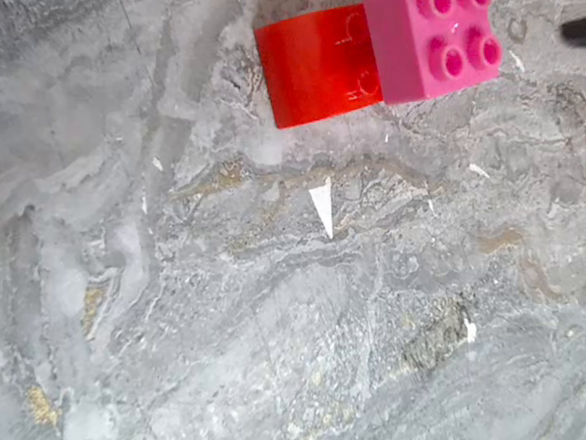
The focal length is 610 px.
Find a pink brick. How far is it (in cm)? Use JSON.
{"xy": [438, 50], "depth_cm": 16.6}
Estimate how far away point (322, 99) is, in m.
0.193
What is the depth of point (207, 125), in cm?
19.0
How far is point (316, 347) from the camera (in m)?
0.214
